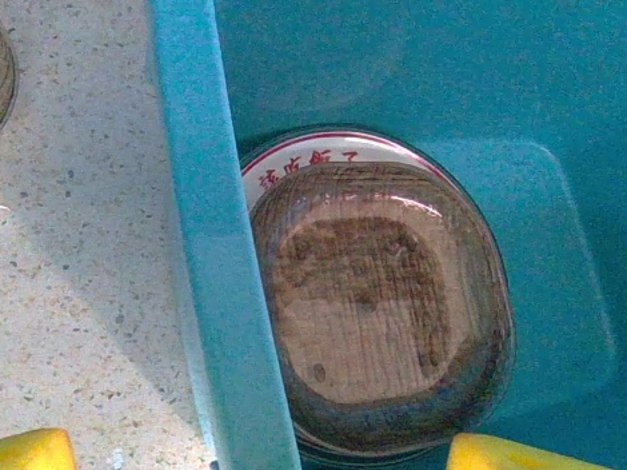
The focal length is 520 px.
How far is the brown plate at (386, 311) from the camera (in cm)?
26.8
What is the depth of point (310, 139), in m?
0.277
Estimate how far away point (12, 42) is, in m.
0.289
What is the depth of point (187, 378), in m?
0.275
